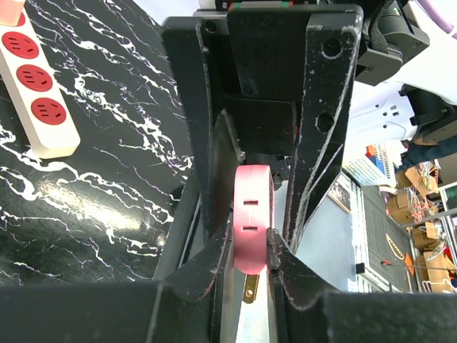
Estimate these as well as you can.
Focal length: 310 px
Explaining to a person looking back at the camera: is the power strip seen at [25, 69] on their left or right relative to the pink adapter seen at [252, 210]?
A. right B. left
A.
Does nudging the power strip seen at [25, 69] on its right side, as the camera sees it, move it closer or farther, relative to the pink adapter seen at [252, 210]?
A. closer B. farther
B.
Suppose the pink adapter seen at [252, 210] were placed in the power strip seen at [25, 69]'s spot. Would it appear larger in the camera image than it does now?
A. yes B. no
B.
